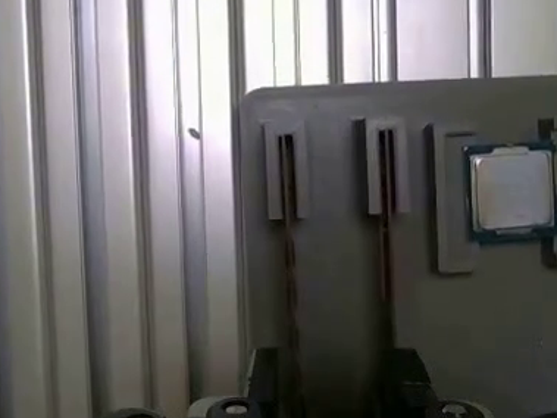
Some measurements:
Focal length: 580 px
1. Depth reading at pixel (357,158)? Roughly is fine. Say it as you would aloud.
Twenty-two centimetres.
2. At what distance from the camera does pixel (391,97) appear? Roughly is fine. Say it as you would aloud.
Twenty-three centimetres.
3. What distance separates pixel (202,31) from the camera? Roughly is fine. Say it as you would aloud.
Twenty-three centimetres.
